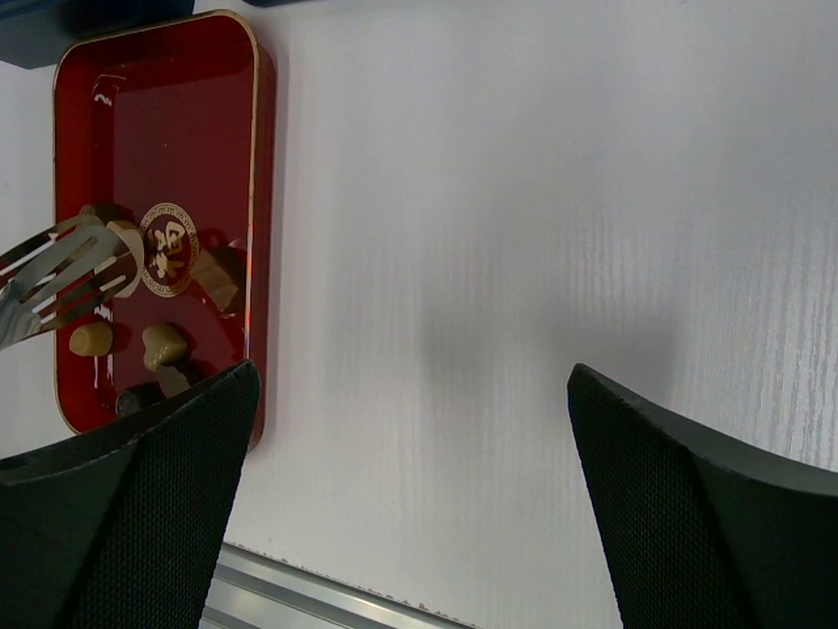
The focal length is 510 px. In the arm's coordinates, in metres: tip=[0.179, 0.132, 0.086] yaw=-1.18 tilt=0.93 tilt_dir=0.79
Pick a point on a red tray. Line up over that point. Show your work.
Red tray: pixel (164, 108)
Spot straight below the gripper: (498, 349)
Error right in the image ≈ -0.201 m
Error up in the image ≈ 0.129 m
Image right, in the arm's axes = (cos(yaw), sin(yaw)) = (cos(-1.18), sin(-1.18)) = (0.381, -0.925)
Image up, in the arm's axes = (-sin(yaw), cos(yaw)) = (0.925, 0.381)
Move = error right × image right + error up × image up = -0.201 × (0.381, -0.925) + 0.129 × (0.925, 0.381) = (0.043, 0.235) m
Goal = tip + move = (0.179, 0.132) + (0.043, 0.235) = (0.222, 0.367) m
Distance to move = √(0.043² + 0.235²) = 0.239 m
Already lined up (within 0.02 m)? 0.239 ≥ 0.02, so no
